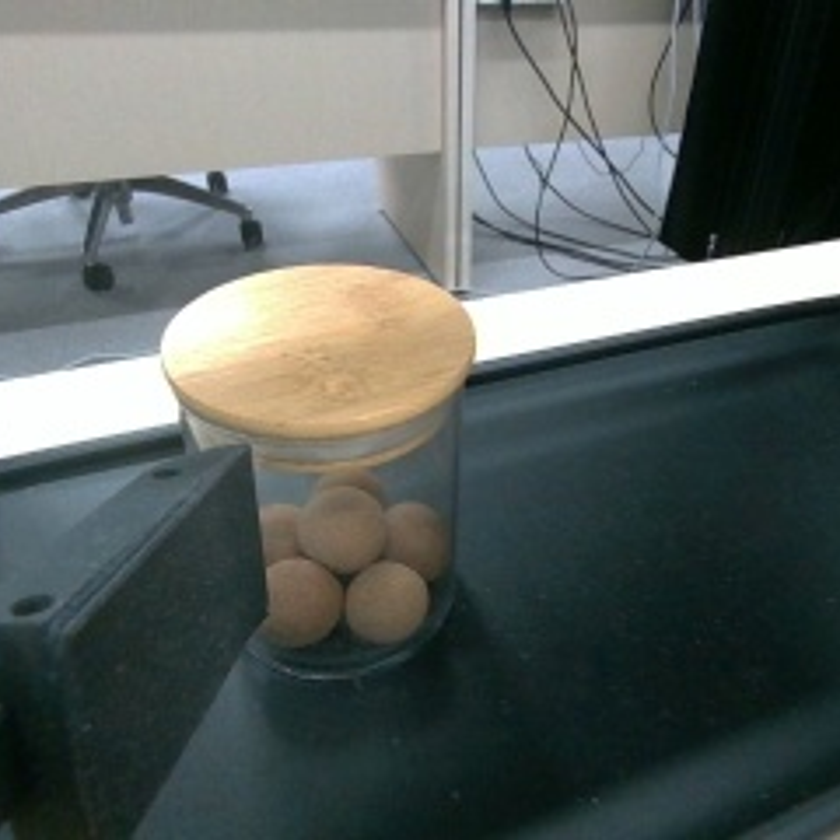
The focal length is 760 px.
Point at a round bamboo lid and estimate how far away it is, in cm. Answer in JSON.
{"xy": [316, 355], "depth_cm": 15.8}
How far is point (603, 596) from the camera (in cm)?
22.5
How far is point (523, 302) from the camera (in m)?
0.387
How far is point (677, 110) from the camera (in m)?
1.666
